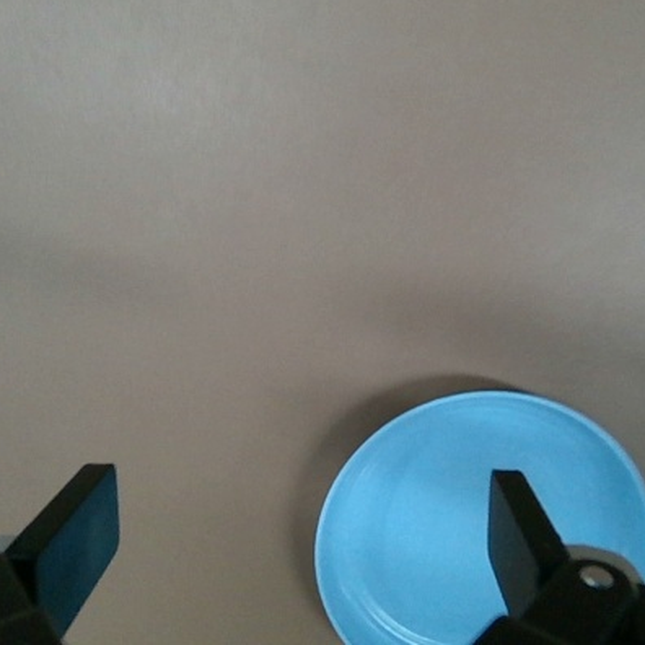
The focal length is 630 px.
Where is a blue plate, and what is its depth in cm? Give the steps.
Pixel: (406, 575)
Edges: (317, 568), (631, 461)
Size in the image = √((631 − 317)² + (568 − 461)²) = 332 px
Real size ≈ 19.4 cm
Depth = focal length × real size ÷ size in the image = 630 × 19.4 ÷ 332 = 36.8 cm
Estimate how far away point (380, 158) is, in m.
0.362
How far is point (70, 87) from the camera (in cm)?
35.5
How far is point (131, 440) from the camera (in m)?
0.384
